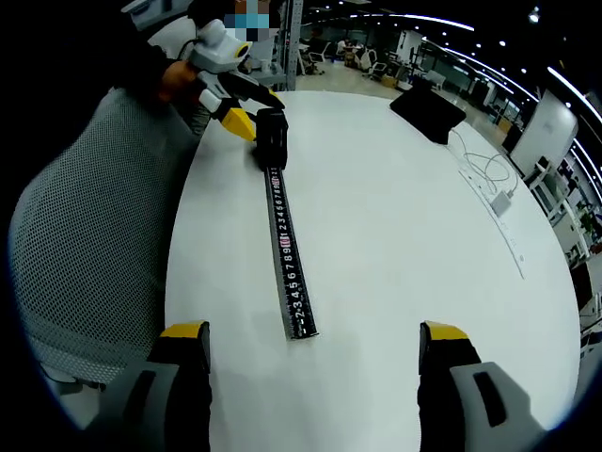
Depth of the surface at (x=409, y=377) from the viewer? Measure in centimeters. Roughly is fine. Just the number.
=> 15
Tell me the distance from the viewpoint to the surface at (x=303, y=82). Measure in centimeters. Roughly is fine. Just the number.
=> 286
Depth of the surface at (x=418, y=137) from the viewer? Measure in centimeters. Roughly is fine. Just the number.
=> 44
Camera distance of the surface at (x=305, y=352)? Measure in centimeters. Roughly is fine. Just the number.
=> 17
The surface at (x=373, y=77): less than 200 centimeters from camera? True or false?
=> false
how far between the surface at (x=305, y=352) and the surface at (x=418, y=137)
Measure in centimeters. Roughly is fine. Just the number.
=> 55
